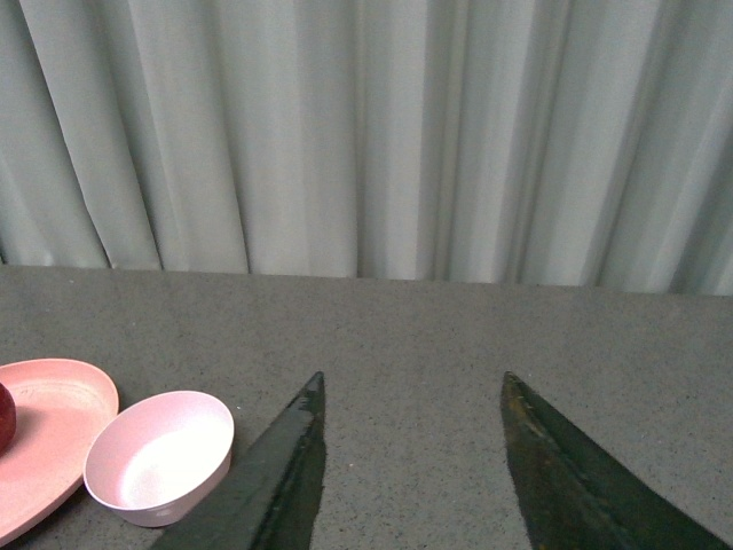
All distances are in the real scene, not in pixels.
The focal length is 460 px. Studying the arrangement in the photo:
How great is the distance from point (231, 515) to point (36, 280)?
0.83 metres

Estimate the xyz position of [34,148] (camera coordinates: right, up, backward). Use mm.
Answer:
(-462, 184, -628)

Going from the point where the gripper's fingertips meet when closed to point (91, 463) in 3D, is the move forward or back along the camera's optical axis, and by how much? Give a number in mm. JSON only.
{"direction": "forward", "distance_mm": 275}

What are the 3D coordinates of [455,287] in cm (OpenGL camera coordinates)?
(13.4, -1.0, -69.7)

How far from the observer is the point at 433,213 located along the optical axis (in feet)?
2.25

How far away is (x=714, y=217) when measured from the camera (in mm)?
655

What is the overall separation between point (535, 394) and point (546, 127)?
2.063ft

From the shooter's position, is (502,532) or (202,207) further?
(202,207)

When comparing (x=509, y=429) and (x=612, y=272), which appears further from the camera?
(x=612, y=272)

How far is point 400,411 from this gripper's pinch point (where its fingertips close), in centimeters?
39.3

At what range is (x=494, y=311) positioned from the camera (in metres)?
0.64

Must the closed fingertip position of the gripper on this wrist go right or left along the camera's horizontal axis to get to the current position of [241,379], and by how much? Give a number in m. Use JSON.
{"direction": "left", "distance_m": 0.151}

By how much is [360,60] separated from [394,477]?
0.49 meters

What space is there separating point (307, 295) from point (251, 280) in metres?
0.10

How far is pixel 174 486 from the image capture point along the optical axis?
1.307 ft

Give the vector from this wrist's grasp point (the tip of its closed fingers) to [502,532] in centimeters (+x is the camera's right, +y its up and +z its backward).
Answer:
(10.1, -18.0, -26.4)

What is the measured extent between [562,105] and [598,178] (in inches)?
4.33

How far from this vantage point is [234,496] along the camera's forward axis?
6.5 centimetres

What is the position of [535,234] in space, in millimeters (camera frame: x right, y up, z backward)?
(264, 72, -713)

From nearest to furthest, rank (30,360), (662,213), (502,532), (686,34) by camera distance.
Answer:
(502,532) < (30,360) < (686,34) < (662,213)

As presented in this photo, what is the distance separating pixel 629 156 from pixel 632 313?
0.721ft

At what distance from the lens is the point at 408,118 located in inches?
23.73

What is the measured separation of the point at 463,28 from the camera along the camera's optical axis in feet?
1.85

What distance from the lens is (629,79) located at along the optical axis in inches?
21.87

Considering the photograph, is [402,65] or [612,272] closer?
[402,65]

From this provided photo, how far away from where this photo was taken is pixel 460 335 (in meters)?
0.59

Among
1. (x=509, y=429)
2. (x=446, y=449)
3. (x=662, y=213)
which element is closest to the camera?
(x=509, y=429)
